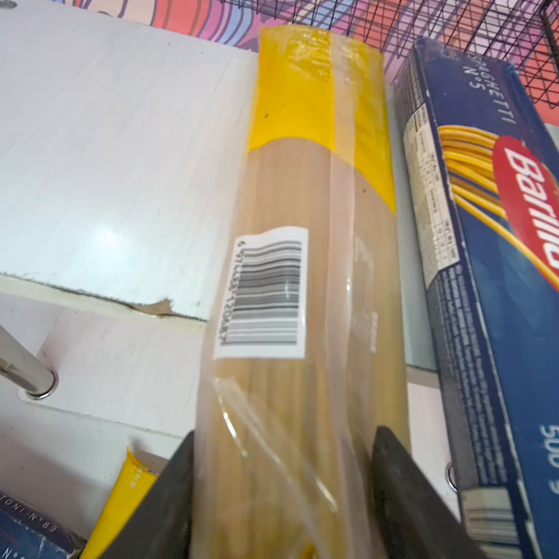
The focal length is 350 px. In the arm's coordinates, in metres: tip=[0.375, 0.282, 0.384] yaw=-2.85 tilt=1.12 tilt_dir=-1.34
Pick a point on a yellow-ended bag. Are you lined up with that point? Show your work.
Yellow-ended bag: at (305, 262)
Spot straight below the gripper: (268, 461)
Offset right in the picture ≈ 0.007 m
Offset up in the picture ≈ 0.046 m
Picture right, in the arm's axes = (cos(yaw), sin(yaw)) = (cos(-2.85), sin(-2.85)) = (-0.958, -0.287)
Picture up, in the arm's axes = (-sin(yaw), cos(yaw)) = (0.287, -0.958)
Move = offset right * picture right + offset up * picture up = 0.007 * (-0.958, -0.287) + 0.046 * (0.287, -0.958) = (0.006, -0.046) m
Target = tip + move = (0.375, 0.282) + (0.006, -0.046) = (0.381, 0.236) m
Distance to move = sqrt(0.006^2 + (-0.046)^2) = 0.046 m
Lined up (within 0.02 m)? 0.046 >= 0.02, so no
